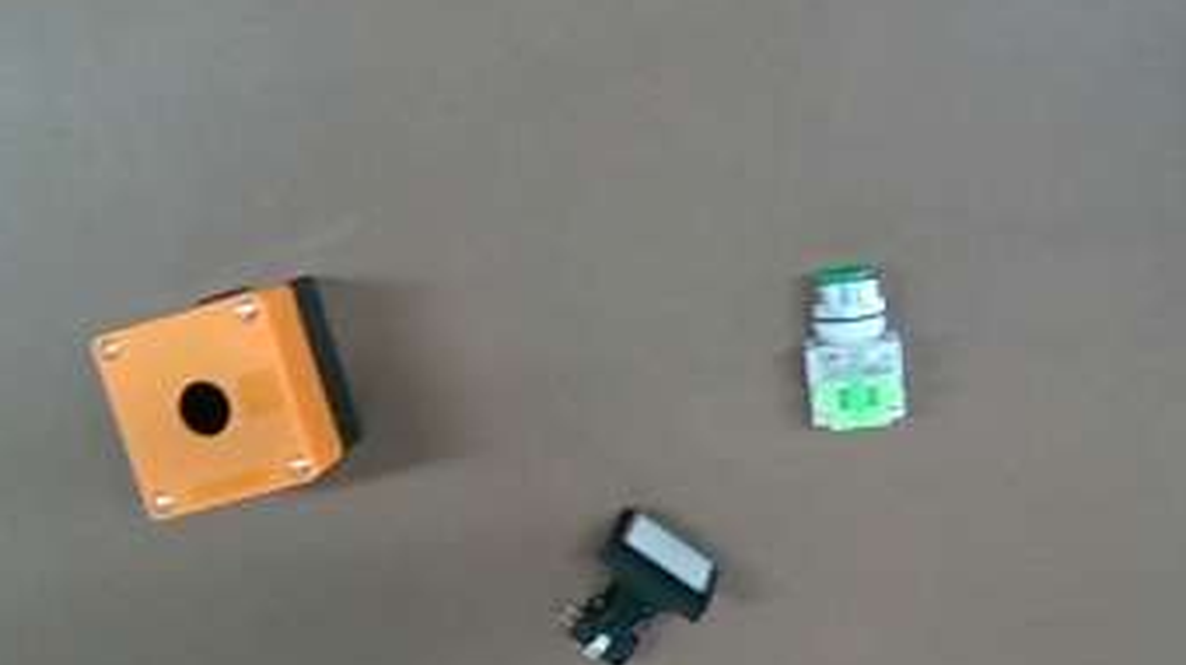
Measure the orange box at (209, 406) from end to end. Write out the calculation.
Physical span ~ 8.6 cm
Endpoints: (123, 433), (337, 367)
Span in the image = sqrt((337 - 123)**2 + (433 - 367)**2) = 224 px
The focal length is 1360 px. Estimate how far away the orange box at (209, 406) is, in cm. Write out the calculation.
Depth = focal length * physical span / span in the image = 1360 * 8.6 / 224 = 52.2 cm
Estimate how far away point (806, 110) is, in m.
0.560
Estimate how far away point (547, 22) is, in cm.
55.9
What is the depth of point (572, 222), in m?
0.571
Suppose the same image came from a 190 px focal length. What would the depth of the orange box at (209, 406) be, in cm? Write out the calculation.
Depth = focal length * physical span / span in the image = 190 * 8.6 / 224 = 7.3 cm
